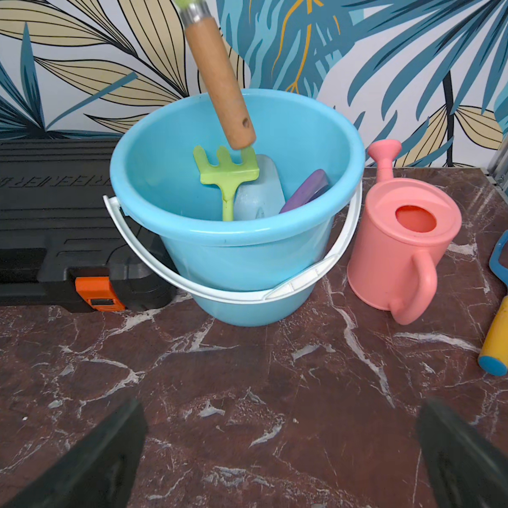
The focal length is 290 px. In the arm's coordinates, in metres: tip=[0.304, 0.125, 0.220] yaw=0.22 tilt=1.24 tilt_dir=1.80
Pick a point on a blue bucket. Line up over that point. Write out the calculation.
Blue bucket: at (241, 255)
Where the gripper would land: (285, 497)
Gap right in the image ≈ -0.033 m
Gap up in the image ≈ 0.122 m
Image right, in the arm's axes = (cos(yaw), sin(yaw)) = (cos(0.22), sin(0.22)) = (0.976, 0.218)
Image up, in the arm's axes = (-sin(yaw), cos(yaw)) = (-0.218, 0.976)
Move = gap right × image right + gap up × image up = -0.033 × (0.976, 0.218) + 0.122 × (-0.218, 0.976) = (-0.059, 0.112) m
Target = tip + move = (0.304, 0.125) + (-0.059, 0.112) = (0.245, 0.237) m
Distance to move = √((-0.059)² + 0.112²) = 0.127 m
Lined up to begin with (within 0.02 m)? 0.127 ≥ 0.02, so no
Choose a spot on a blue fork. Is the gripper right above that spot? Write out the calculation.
Blue fork: at (497, 348)
Where the gripper would land: (285, 497)
Gap right in the image ≈ 0.224 m
Gap up in the image ≈ 0.115 m
Image right, in the arm's axes = (cos(yaw), sin(yaw)) = (cos(0.22), sin(0.22)) = (0.976, 0.218)
Image up, in the arm's axes = (-sin(yaw), cos(yaw)) = (-0.218, 0.976)
Move = gap right × image right + gap up × image up = 0.224 × (0.976, 0.218) + 0.115 × (-0.218, 0.976) = (0.194, 0.161) m
Target = tip + move = (0.304, 0.125) + (0.194, 0.161) = (0.498, 0.286) m
Distance to move = √(0.194² + 0.161²) = 0.252 m
Lined up (within 0.02 m)? 0.252 ≥ 0.02, so no
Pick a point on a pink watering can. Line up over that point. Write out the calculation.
Pink watering can: at (412, 217)
Where the gripper would land: (285, 497)
Gap right in the image ≈ 0.139 m
Gap up in the image ≈ 0.210 m
Image right, in the arm's axes = (cos(yaw), sin(yaw)) = (cos(0.22), sin(0.22)) = (0.976, 0.218)
Image up, in the arm's axes = (-sin(yaw), cos(yaw)) = (-0.218, 0.976)
Move = gap right × image right + gap up × image up = 0.139 × (0.976, 0.218) + 0.210 × (-0.218, 0.976) = (0.090, 0.235) m
Target = tip + move = (0.304, 0.125) + (0.090, 0.235) = (0.394, 0.360) m
Distance to move = √(0.090² + 0.235²) = 0.252 m
Lined up to begin with (within 0.02 m)? 0.252 ≥ 0.02, so no
